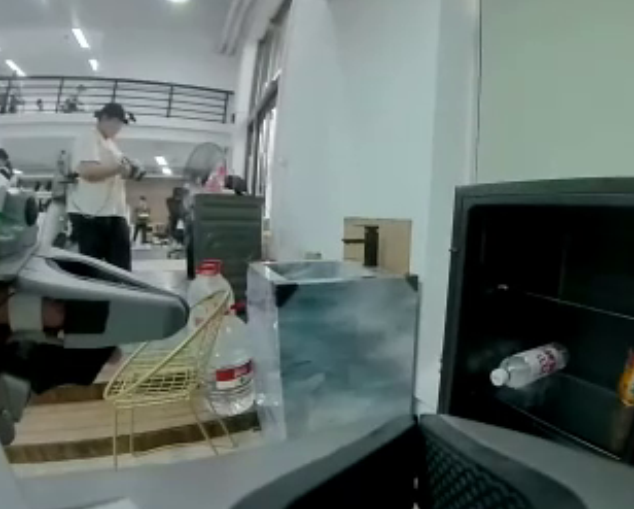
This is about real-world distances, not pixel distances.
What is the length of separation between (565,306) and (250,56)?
5576 millimetres

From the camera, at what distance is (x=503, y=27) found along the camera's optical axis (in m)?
0.90

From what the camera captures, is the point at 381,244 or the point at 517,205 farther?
the point at 381,244

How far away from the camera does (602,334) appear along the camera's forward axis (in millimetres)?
444

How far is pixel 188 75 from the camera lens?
5.10 m

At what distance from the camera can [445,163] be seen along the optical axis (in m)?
1.07

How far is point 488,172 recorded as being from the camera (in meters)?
1.02

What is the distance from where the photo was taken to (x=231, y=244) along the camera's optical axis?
220.4cm

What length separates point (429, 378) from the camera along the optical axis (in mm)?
1039

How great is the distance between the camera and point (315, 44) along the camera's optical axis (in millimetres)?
2131

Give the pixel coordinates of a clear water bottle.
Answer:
[530, 363]

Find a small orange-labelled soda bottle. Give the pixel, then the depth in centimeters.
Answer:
[632, 376], 34.9 centimeters

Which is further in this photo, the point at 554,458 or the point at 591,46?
the point at 591,46

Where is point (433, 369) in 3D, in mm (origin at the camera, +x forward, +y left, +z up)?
(1039, -405, -426)

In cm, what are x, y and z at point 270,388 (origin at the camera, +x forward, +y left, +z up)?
(106.8, 17.5, -45.7)

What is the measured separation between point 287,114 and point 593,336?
2.66 metres

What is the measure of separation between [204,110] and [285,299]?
5.43 meters

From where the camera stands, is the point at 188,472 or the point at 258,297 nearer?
the point at 188,472

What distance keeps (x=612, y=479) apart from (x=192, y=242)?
2.31 m
